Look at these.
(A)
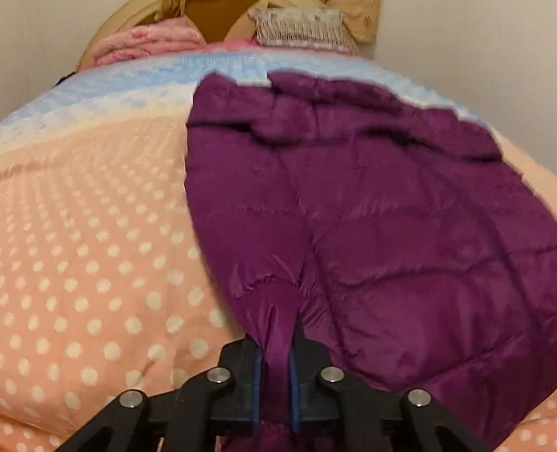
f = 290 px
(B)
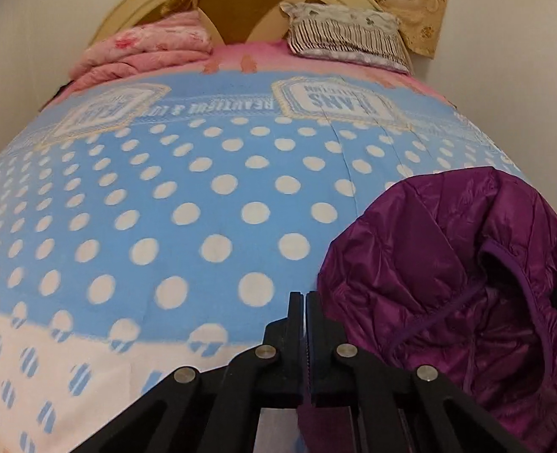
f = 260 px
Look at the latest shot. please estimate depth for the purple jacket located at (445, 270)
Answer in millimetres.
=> 127 mm or so.
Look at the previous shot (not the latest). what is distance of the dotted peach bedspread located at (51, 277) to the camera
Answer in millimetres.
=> I'd estimate 140 mm.
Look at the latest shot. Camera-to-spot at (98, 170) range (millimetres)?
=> Roughly 309 mm.
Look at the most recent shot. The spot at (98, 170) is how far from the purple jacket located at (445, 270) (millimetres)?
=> The distance is about 419 mm.
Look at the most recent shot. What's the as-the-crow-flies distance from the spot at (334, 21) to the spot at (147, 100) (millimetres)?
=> My estimate is 884 mm.
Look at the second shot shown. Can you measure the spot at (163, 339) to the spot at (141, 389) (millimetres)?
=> Roughly 44 mm in a straight line.
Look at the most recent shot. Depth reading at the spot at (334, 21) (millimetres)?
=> Somewhere near 854 mm.
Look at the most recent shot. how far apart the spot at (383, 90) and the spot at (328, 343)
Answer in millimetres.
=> Just about 780 mm.
